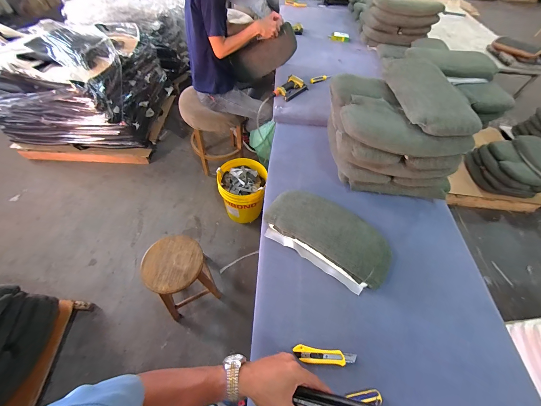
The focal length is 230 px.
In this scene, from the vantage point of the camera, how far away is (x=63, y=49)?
1.482 metres

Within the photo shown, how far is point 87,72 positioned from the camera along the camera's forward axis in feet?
4.928

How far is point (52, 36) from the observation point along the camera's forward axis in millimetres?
1500

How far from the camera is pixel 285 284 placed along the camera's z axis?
2.416 feet

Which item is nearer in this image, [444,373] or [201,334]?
[444,373]

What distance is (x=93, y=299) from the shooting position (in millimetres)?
1413

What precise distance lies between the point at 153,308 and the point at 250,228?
79.4 cm

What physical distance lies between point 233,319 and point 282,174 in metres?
0.990

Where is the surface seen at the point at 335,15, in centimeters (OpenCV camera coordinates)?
(59.1, -169.5, 205.9)

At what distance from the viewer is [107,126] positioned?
1.684 meters

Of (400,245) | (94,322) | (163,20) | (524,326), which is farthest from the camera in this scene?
(163,20)

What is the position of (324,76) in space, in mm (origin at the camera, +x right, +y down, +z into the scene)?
(331, -767, 1384)

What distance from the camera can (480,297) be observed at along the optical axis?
71.9cm

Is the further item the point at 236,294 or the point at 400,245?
the point at 236,294

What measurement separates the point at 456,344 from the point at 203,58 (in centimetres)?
162.6

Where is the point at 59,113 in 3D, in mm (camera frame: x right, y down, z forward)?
(-1540, -654, 1661)

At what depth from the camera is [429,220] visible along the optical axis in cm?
88.2

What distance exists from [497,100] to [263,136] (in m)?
1.195

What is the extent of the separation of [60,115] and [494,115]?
2703 millimetres

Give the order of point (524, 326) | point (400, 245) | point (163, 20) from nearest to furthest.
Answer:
point (400, 245) < point (524, 326) < point (163, 20)

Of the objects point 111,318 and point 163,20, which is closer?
point 111,318

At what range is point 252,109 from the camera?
4.718 ft

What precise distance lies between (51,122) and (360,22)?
101.40 inches
